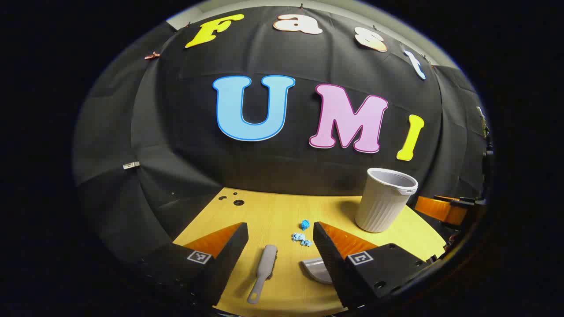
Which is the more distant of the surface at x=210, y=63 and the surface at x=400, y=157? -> The surface at x=400, y=157 is more distant.
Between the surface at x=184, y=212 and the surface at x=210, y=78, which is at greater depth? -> The surface at x=184, y=212 is deeper.
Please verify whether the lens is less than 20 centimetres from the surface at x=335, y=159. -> no
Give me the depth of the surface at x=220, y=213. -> It's about 52.3 centimetres away.
